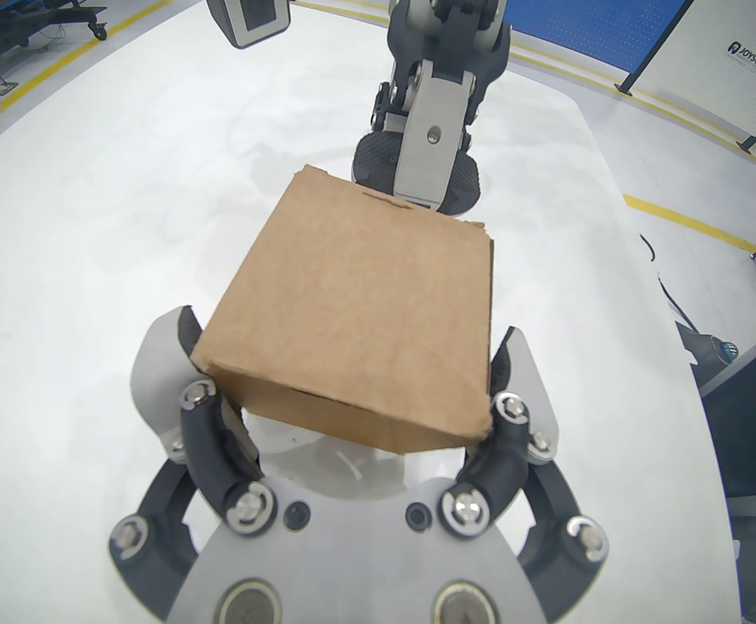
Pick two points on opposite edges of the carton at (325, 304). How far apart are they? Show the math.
Physical size ≈ 8.3 cm
Edges: (236, 274), (489, 360)
Apparent size = √((489 − 236)² + (360 − 274)²) = 267 px
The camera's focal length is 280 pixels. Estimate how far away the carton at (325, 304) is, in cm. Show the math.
Distance = focal length × physical size / apparent size = 280 × 8.3 / 267 = 8.7 cm
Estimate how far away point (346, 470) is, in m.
0.133
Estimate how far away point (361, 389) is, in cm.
7.4
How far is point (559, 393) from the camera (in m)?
0.175
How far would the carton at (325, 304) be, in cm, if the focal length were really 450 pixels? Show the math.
Distance = focal length × physical size / apparent size = 450 × 8.3 / 267 = 14.0 cm
